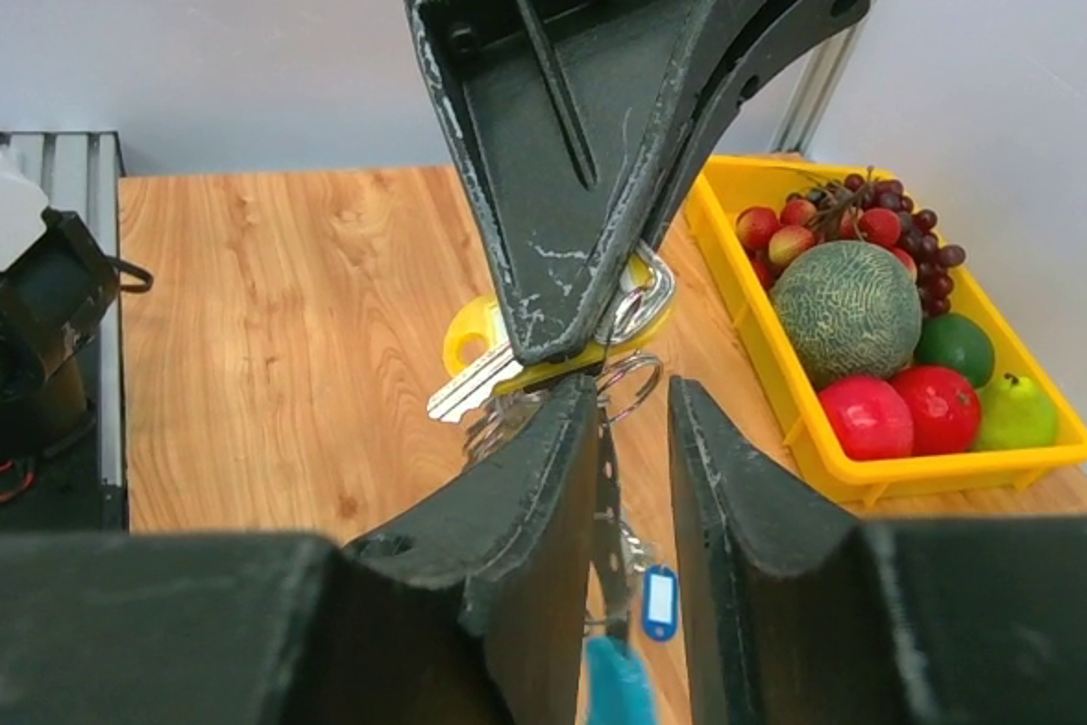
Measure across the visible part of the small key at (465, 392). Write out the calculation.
True span: about 2.0 cm
Opposite edges: (434, 418), (513, 354)
Span in pixels = sqrt((513 - 434)^2 + (418 - 354)^2) = 102 px
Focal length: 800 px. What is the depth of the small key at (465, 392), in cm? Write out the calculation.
Distance from the camera = focal length * true span / span in pixels = 800 * 2.0 / 102 = 15.7 cm
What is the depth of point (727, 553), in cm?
7.5
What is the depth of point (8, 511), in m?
0.42
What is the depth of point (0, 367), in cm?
36.8
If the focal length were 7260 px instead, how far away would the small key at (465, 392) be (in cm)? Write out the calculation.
Distance from the camera = focal length * true span / span in pixels = 7260 * 2.0 / 102 = 142.4 cm
